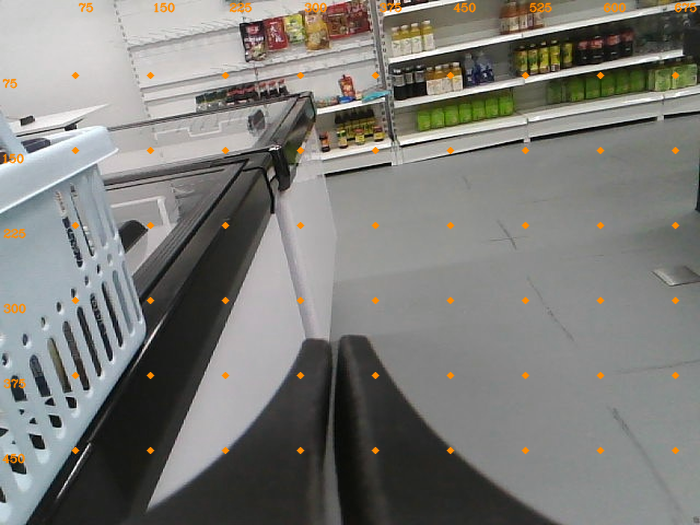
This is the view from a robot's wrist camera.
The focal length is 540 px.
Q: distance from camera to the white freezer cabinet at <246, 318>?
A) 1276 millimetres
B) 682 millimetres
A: B
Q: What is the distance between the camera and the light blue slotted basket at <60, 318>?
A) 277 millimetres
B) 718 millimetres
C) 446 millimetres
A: A
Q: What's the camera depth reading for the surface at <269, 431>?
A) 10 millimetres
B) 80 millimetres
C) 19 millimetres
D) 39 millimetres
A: B
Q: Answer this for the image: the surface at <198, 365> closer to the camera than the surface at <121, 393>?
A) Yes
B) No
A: B
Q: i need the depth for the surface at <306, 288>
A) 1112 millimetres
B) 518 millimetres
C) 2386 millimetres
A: A
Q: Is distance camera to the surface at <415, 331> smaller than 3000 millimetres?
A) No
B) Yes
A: B
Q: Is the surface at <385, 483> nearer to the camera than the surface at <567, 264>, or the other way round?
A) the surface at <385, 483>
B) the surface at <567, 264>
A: A
